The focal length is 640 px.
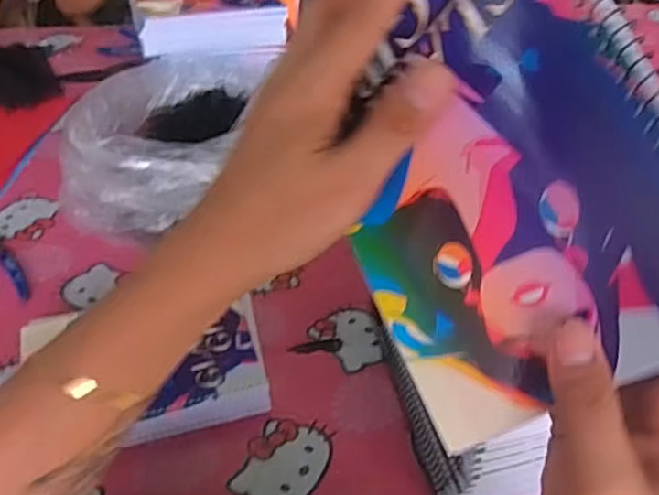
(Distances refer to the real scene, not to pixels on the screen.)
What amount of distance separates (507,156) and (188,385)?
0.416 metres

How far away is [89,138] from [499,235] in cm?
57.2

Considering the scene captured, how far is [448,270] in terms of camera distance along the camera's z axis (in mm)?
264

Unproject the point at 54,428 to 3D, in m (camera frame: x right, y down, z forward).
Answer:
(-0.105, 0.070, 0.261)

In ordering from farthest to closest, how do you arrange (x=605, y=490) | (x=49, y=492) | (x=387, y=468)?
1. (x=387, y=468)
2. (x=49, y=492)
3. (x=605, y=490)

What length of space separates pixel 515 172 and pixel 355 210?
6.5cm

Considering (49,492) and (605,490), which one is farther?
(49,492)

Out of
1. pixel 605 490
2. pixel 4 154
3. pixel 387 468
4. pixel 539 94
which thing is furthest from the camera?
pixel 4 154

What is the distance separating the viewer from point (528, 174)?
0.242 metres

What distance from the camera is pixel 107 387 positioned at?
0.891 feet

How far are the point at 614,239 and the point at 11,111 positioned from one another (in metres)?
0.987

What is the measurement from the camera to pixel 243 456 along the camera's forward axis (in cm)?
56.8

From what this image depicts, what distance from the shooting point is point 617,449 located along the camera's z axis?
21.4 centimetres

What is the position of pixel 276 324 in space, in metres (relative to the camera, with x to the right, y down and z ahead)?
(-0.053, 0.080, 0.687)

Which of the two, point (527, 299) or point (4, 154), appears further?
point (4, 154)

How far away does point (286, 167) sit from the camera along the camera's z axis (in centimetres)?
25.2

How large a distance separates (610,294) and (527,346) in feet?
0.134

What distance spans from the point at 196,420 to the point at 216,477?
0.162 ft

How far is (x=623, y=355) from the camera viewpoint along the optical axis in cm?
22.4

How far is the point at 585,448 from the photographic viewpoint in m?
0.218

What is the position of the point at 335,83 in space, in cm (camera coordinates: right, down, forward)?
(0.3, -6.6, 25.8)

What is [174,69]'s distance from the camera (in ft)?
2.763

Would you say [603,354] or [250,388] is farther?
[250,388]
